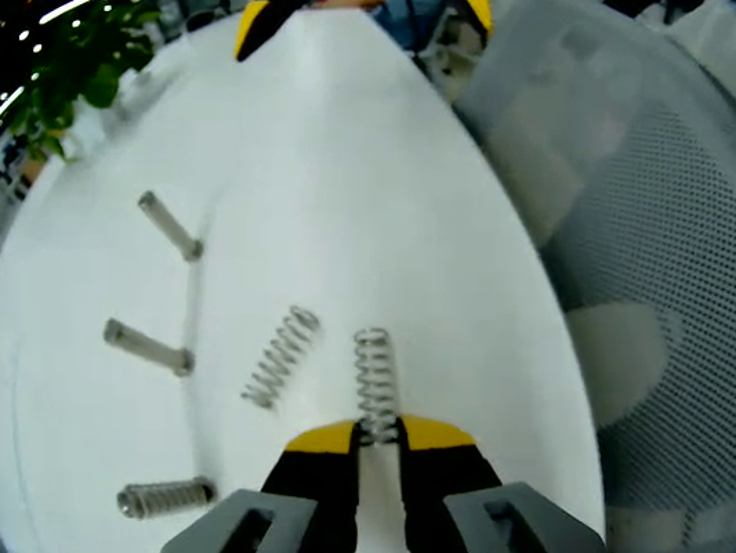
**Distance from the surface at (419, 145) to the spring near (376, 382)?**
The distance separating the spring near (376, 382) and the surface at (419, 145) is roughly 16.8 centimetres.

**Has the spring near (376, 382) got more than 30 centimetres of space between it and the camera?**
no

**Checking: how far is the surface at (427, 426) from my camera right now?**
The estimated depth of the surface at (427, 426) from the camera is 9.4 centimetres.

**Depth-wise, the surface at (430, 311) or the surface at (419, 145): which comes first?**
Looking at the surface at (430, 311) and the surface at (419, 145), the camera sits closer to the surface at (430, 311).

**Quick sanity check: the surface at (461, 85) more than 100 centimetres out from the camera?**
yes

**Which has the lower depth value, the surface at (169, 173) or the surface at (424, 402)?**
The nearer to the camera, of the surface at (169, 173) and the surface at (424, 402), is the surface at (424, 402).

